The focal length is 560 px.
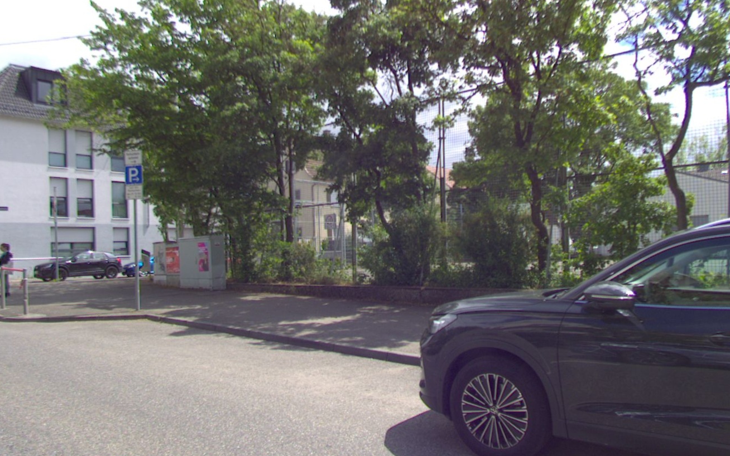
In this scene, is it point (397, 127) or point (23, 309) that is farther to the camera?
point (23, 309)

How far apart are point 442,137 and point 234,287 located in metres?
7.38

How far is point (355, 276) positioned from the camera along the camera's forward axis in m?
14.0

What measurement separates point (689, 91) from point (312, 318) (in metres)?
7.48

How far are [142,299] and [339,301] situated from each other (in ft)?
18.2

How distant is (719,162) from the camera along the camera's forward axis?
9299mm

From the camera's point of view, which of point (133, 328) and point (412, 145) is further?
point (412, 145)

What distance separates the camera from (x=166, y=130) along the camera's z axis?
16.0 meters

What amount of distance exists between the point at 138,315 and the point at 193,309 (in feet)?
3.99

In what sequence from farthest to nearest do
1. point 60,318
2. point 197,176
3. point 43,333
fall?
point 197,176 → point 60,318 → point 43,333

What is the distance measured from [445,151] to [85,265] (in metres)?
23.7

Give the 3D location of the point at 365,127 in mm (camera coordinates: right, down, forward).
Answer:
(23, -2166, 12353)

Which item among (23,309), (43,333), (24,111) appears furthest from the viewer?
(24,111)

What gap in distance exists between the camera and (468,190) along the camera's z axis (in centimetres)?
1259

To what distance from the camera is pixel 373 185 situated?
1318 centimetres

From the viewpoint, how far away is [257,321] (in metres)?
10.5

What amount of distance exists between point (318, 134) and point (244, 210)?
9.91 feet

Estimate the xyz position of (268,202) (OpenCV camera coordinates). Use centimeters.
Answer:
(-265, -68, 1535)

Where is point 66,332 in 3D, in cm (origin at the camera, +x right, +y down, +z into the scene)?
(-551, 187, 1032)

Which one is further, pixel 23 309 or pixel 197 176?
pixel 197 176

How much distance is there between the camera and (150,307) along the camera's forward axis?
521 inches

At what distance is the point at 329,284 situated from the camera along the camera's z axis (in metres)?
14.0

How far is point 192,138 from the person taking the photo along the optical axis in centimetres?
1701
